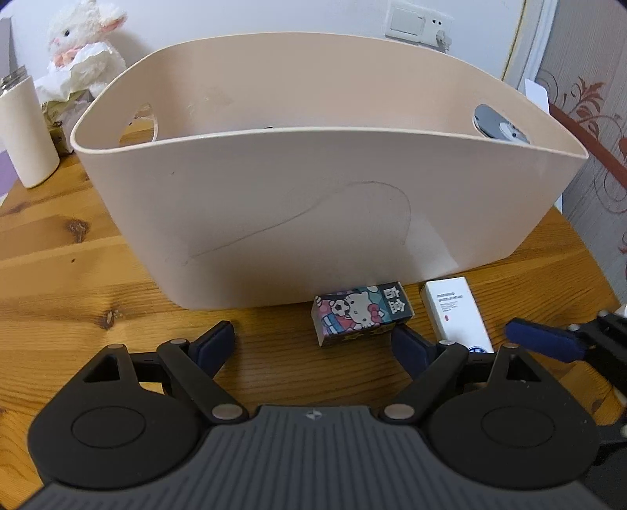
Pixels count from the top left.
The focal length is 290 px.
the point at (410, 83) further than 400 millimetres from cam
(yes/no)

no

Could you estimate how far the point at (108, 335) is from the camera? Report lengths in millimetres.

151 millimetres

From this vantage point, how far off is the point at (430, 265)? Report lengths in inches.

6.6 inches

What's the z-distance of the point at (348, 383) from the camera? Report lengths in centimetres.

15.1 centimetres

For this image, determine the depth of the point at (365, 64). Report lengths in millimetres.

241 millimetres

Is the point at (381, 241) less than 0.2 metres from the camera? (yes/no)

yes

